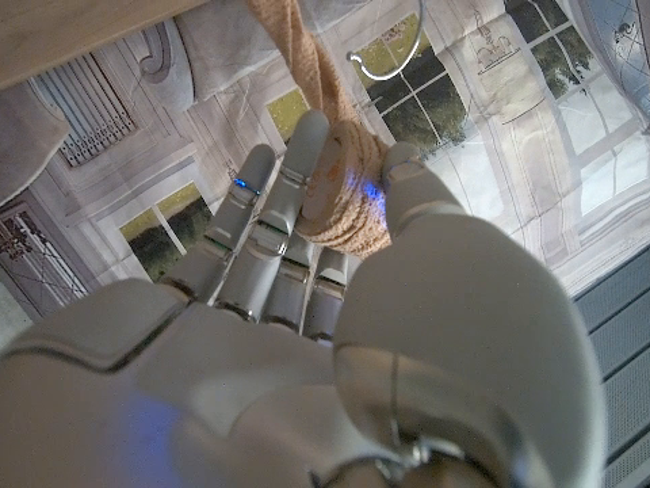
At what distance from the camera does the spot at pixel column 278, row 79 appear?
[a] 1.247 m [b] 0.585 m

b

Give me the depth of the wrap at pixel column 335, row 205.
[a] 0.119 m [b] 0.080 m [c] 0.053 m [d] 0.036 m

a

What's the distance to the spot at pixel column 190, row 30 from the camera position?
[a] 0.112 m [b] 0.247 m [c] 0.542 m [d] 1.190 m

c

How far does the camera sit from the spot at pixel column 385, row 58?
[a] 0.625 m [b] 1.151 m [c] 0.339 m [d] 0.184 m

a

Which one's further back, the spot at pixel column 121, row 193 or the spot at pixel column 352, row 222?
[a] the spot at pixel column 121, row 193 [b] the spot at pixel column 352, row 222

a

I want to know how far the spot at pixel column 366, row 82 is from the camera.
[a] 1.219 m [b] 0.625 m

b

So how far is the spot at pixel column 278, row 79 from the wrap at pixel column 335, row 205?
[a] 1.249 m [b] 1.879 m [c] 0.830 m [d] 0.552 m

d

